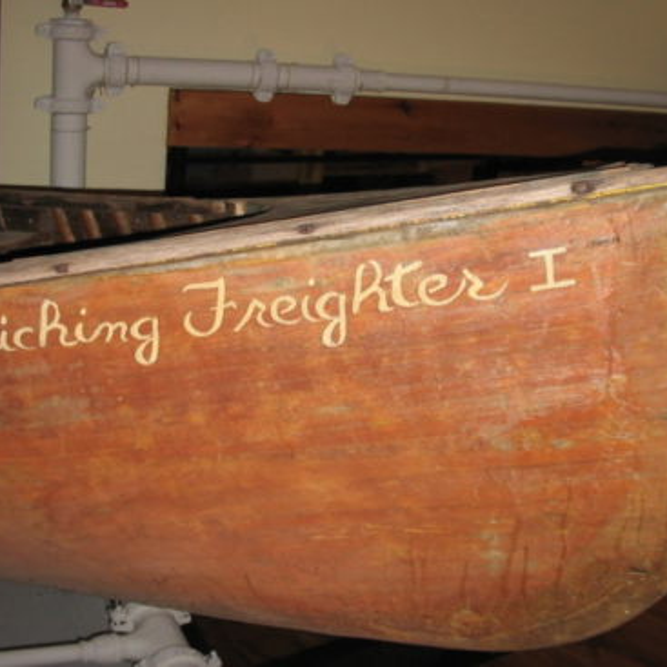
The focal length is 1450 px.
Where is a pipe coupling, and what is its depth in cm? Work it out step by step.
Location: (69, 29)
Edge pixels: (35, 29), (104, 33)
Span in the image = √((104 - 35)² + (33 - 29)²) = 69 px
True span ≈ 14.5 cm
Distance = focal length · true span / span in the image = 1450 · 14.5 / 69 = 304.7 cm
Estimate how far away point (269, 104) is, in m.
3.484
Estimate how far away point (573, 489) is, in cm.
215.4
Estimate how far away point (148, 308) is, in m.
2.119
